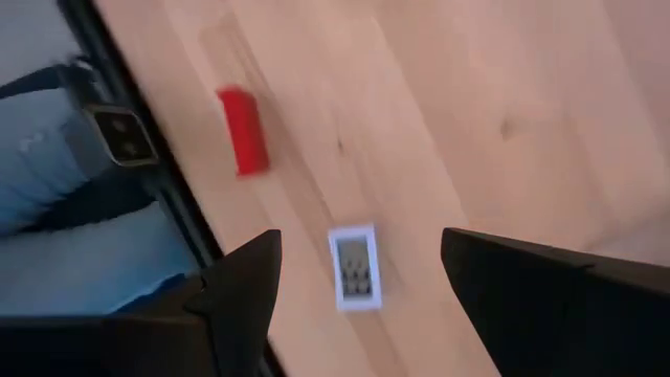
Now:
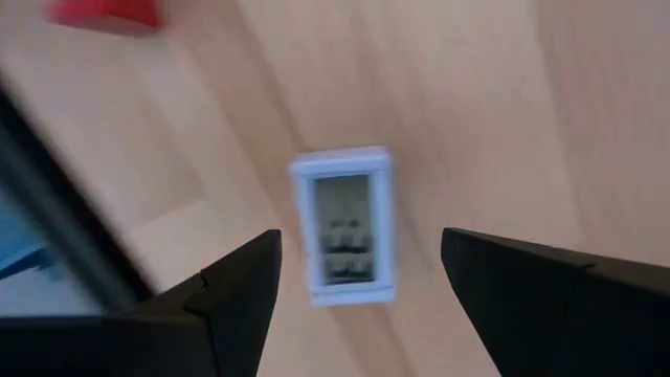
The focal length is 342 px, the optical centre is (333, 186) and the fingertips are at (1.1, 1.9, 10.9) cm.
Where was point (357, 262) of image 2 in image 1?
[361, 285]
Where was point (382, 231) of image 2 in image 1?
[373, 267]
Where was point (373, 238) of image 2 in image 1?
[369, 270]
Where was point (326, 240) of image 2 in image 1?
[344, 273]
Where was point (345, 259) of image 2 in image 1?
[354, 283]
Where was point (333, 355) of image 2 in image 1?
[350, 348]
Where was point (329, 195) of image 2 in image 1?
[346, 249]
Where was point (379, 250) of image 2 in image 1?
[372, 277]
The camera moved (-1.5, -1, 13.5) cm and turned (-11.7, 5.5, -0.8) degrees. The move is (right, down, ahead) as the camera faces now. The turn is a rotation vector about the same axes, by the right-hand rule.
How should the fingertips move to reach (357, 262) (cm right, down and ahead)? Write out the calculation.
Same point in image 1: (361, 285)
Lens distortion: small
Corrected for the turn = (361, 285) rotated by (11.7, -5.5, 0.8) degrees = (327, 212)
Disparity in y = 212 - 262 = -50 px
Pixels from centre = 212 - 186 = 26 px
Depth = (focal length * move down - pixels from centre * move ahead) / disparity = (342 * (-1) - 26 * 13.5) / (-50) = (-342 - 351) / (-50) = -693 / (-50) = 13.9 cm
Right of the camera = (x - centre x) * depth / focal length = (357 - 333) * 13.9 / 342 = 1.0 cm
Down from the camera = (y - centre y) * depth / focal length = (262 - 186) * 13.9 / 342 = 3.1 cm
From the fingertips = (right, down, depth) - fingertips = (1.0, 3.1, 13.9) - (1.1, 1.9, 10.9) = (-0.1, 1.2, 3.0) cm
If I closed now, would that point be between the fingertips? no
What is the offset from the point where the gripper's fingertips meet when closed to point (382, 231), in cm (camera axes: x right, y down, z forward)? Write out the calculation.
Same point in image 1: (373, 267)
Lens distortion: small
Corrected for the turn = (373, 267) rotated by (11.7, -5.5, 0.8) degrees = (339, 196)
Disparity in x = 339 - 382 = -43 px
Pixels from centre = 339 - 333 = 6 px
Depth = (focal length * move right - pixels from centre * move ahead) / disparity = (342 * (-1.5) - 6 * 13.5) / (-43) = (-513 - 81) / (-43) = -594 / (-43) = 13.8 cm
Right of the camera = (x - centre x) * depth / focal length = (382 - 333) * 13.8 / 342 = 2.0 cm
Down from the camera = (y - centre y) * depth / focal length = (231 - 186) * 13.8 / 342 = 1.8 cm
From the fingertips = (right, down, depth) - fingertips = (2.0, 1.8, 13.8) - (1.1, 1.9, 10.9) = (0.9, -0.1, 2.9) cm
If I closed now, would that point be between the fingertips? no
